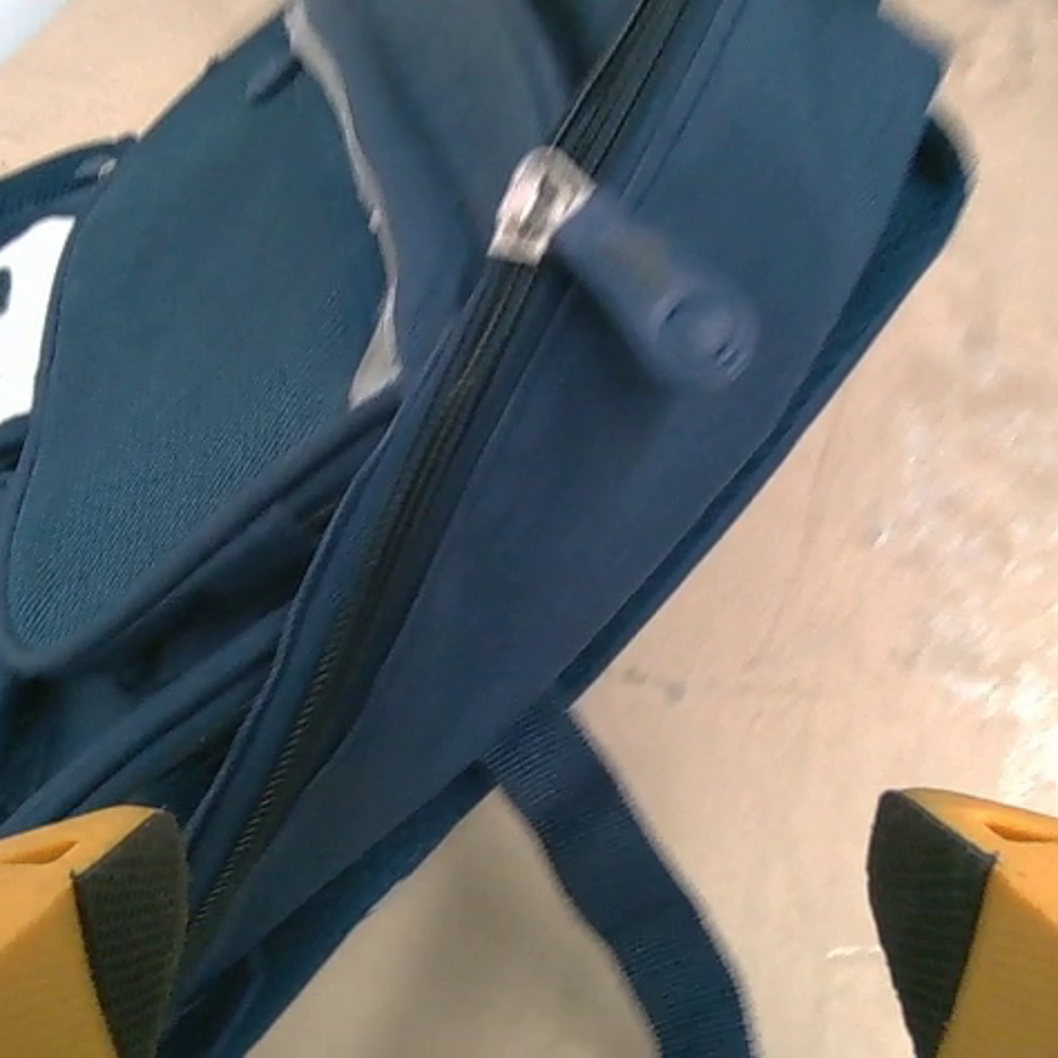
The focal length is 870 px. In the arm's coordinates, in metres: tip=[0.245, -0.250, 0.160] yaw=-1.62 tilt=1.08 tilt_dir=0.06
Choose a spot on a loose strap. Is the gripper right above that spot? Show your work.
Loose strap: at (621, 880)
Spot straight below the gripper: (633, 999)
Offset right in the picture ≈ 0.003 m
Offset up in the picture ≈ 0.013 m
Picture right, in the arm's axes = (cos(yaw), sin(yaw)) = (cos(-1.62), sin(-1.62)) = (-0.049, -0.999)
Picture up, in the arm's axes = (-sin(yaw), cos(yaw)) = (0.999, -0.049)
Move = offset right × picture right + offset up × picture up = 0.003 × (-0.049, -0.999) + 0.013 × (0.999, -0.049) = (0.013, -0.004) m
Goal = tip + move = (0.245, -0.250) + (0.013, -0.004) = (0.258, -0.254) m
Length of the move = √(0.013² + (-0.004)²) = 0.014 m
Lined up (within 0.02 m)? 0.014 < 0.02, so yes
